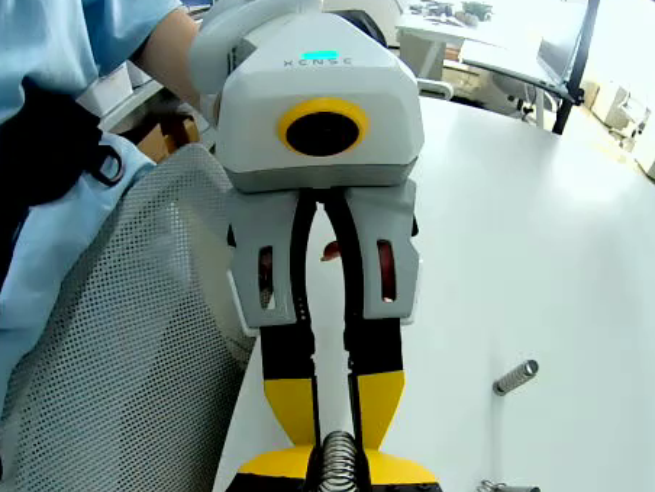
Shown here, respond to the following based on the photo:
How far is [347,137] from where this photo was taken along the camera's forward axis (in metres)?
0.091

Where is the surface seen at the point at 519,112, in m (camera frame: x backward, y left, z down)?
(-1.909, -1.460, -1.121)

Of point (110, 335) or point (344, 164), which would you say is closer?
point (344, 164)

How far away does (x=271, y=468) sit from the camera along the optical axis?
2.97 inches

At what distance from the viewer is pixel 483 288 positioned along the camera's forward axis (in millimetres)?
289

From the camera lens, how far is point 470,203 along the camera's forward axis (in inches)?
14.66

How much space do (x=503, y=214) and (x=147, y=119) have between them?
6.033 ft

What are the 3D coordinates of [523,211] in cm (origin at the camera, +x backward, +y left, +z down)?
(-36.6, -27.1, -6.0)

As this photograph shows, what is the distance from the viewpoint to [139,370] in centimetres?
20.2

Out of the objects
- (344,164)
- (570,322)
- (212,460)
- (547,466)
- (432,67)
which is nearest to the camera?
(344,164)

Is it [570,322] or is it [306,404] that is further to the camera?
[570,322]

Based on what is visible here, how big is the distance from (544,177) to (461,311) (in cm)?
33.7

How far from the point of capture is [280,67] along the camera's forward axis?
0.238 feet

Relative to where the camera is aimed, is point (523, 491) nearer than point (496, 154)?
Yes

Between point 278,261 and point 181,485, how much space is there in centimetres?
23.9

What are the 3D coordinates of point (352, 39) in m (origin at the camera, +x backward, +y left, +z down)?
(-0.079, -0.007, -0.064)

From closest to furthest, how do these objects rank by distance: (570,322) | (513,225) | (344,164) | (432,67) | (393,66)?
1. (393,66)
2. (344,164)
3. (570,322)
4. (513,225)
5. (432,67)

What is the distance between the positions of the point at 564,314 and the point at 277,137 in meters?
0.342

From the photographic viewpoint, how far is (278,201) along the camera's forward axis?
0.132 meters

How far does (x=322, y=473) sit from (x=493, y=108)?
295.2cm

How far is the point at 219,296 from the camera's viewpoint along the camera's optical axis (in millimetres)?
295

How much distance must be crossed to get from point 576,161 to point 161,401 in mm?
779

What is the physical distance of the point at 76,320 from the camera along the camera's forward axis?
0.532 ft
